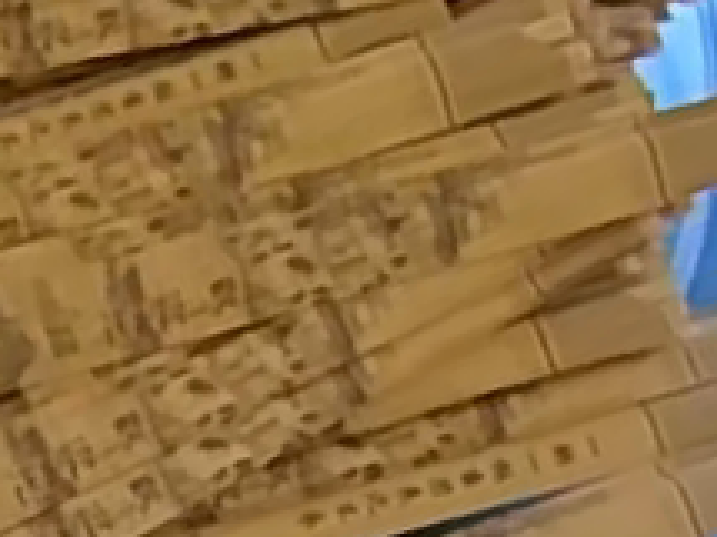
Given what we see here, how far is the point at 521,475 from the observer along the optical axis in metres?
0.520

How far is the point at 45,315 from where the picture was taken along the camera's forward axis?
50.8cm

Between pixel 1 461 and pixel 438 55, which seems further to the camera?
pixel 438 55

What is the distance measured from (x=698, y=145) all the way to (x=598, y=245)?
0.038 meters

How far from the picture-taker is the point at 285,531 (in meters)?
0.501

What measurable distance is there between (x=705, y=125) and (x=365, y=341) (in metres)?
0.111

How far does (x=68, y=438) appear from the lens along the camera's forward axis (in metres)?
0.491

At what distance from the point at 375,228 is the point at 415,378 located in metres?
0.041

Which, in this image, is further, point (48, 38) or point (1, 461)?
point (48, 38)

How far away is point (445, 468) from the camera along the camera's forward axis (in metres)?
0.519

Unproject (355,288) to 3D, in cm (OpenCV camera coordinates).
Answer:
(-0.1, 0.5, 51.7)

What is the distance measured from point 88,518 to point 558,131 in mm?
164

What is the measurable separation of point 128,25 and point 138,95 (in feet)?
0.063

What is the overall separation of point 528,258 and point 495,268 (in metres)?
0.010

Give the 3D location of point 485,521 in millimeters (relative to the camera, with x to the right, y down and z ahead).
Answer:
(32, 65, 509)

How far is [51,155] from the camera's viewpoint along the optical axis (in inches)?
20.70

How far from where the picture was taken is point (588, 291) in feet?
1.769

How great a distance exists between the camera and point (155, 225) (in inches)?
20.54

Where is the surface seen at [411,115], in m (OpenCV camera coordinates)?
(0.014, -0.041, 0.540)

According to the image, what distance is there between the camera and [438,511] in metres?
0.512

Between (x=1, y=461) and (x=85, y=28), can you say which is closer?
(x=1, y=461)
